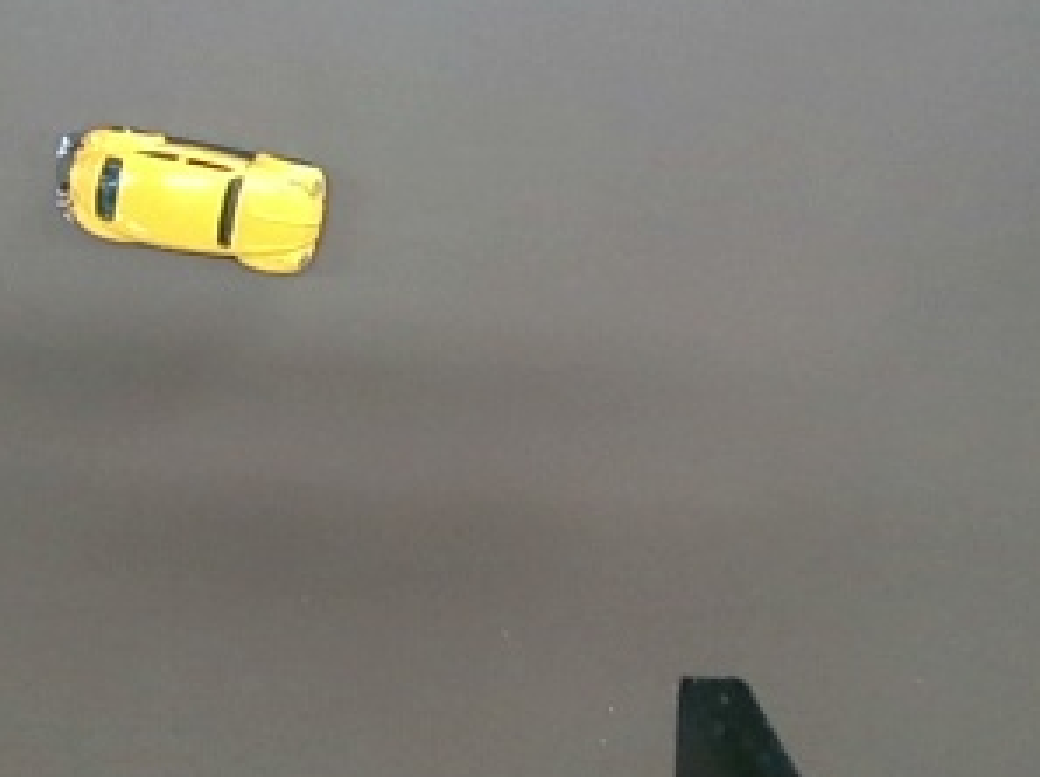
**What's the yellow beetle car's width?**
Best guess: 4.6 centimeters.

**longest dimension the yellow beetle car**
11.1 centimeters or so.

